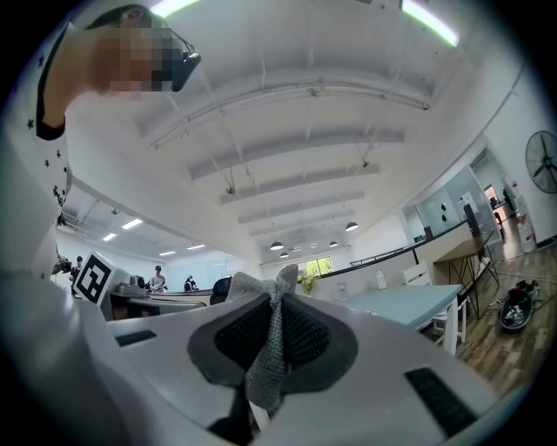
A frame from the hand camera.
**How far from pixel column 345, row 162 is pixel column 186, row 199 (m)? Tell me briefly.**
Roughly 4.34 meters.

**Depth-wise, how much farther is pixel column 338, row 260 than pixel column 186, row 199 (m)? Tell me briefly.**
About 2.74 meters.

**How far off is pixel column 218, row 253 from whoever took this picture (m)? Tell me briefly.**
I'd estimate 5.21 meters.

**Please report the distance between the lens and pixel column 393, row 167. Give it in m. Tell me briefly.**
Roughly 3.23 meters.

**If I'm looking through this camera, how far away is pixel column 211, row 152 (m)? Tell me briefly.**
Roughly 2.29 meters from the viewpoint.

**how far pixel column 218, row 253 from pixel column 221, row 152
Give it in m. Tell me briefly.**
I'd say 4.14 meters.

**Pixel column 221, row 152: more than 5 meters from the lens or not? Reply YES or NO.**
NO

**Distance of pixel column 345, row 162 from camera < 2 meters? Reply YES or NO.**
NO

